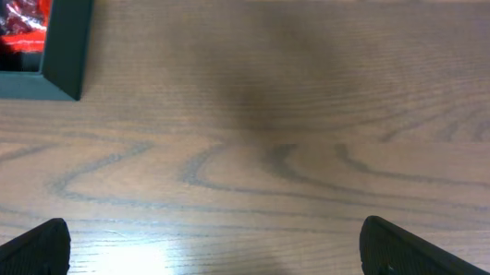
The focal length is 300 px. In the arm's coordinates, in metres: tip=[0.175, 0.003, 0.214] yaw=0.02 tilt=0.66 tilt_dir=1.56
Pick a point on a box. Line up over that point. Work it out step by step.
Box: at (53, 82)
Going straight down, the gripper lands at: (204, 214)
Error right in the picture ≈ -0.138 m
Error up in the picture ≈ 0.115 m
Picture right, in the arm's axes = (cos(yaw), sin(yaw)) = (cos(0.02), sin(0.02)) = (1.000, 0.020)
Picture up, in the arm's axes = (-sin(yaw), cos(yaw)) = (-0.020, 1.000)
Move = error right × picture right + error up × picture up = -0.138 × (1.000, 0.020) + 0.115 × (-0.020, 1.000) = (-0.140, 0.112) m
New position = tip + move = (0.175, 0.003) + (-0.140, 0.112) = (0.035, 0.115) m
Length of the move = √((-0.140)² + 0.112²) = 0.179 m
Lined up before the move (within 0.02 m)? 0.179 ≥ 0.02, so no
